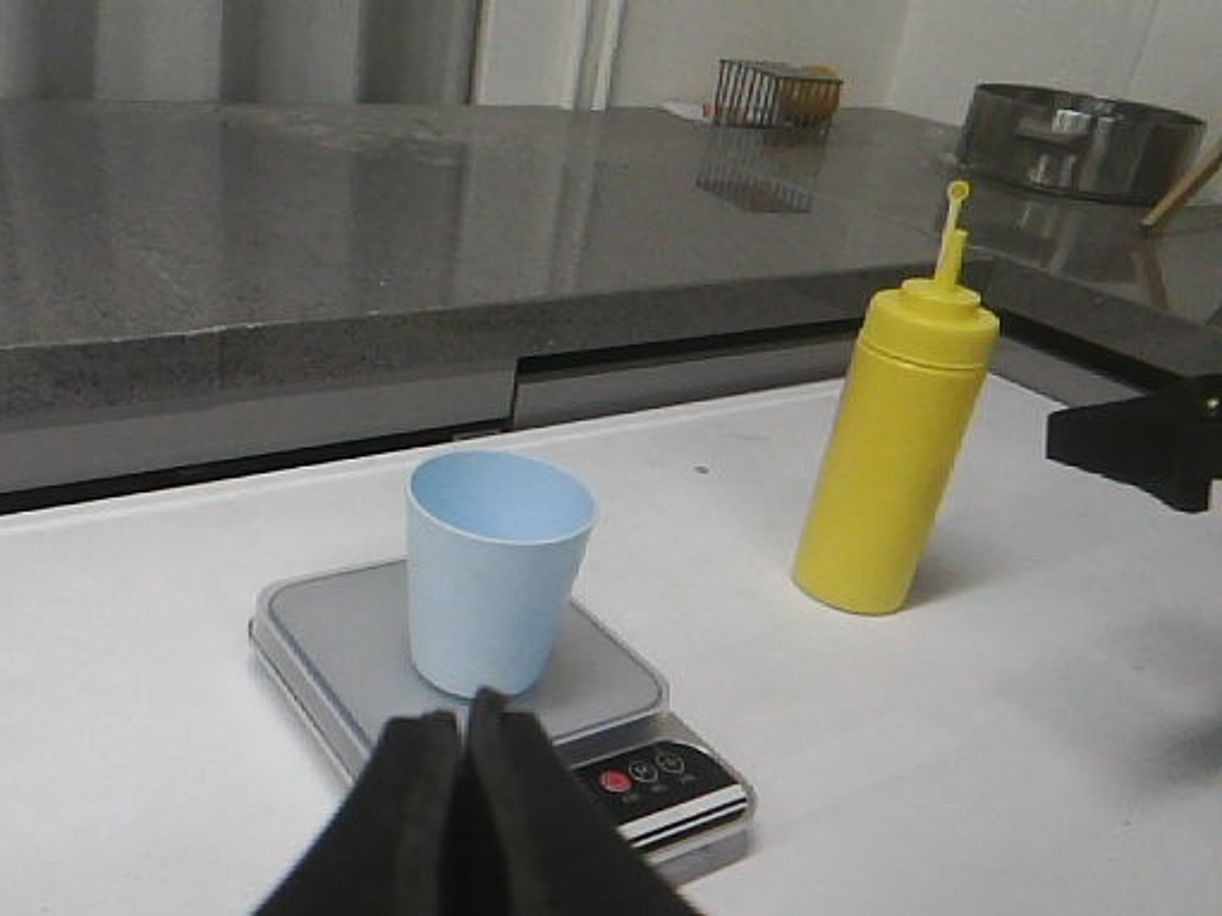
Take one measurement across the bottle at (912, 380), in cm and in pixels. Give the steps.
Actual size ≈ 20.0 cm
Opposite edges: (834, 606), (964, 234)
Size in the image = √((964 − 834)² + (606 − 234)²) = 394 px
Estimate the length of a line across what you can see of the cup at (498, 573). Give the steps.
Actual size ≈ 6.5 cm
Opposite edges: (407, 573), (575, 573)
Size in the image = 575 − 407 = 168 px
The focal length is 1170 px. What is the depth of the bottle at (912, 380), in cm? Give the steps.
Depth = focal length × actual size ÷ size in the image = 1170 × 20.0 ÷ 394 = 59.4 cm
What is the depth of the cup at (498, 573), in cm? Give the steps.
Depth = focal length × actual size ÷ size in the image = 1170 × 6.5 ÷ 168 = 45.3 cm
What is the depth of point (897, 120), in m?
1.621
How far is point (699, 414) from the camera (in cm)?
86.4
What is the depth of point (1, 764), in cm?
46.3
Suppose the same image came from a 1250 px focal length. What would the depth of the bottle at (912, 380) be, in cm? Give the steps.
Depth = focal length × actual size ÷ size in the image = 1250 × 20.0 ÷ 394 = 63.5 cm
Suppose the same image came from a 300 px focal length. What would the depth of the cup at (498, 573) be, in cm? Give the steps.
Depth = focal length × actual size ÷ size in the image = 300 × 6.5 ÷ 168 = 11.6 cm
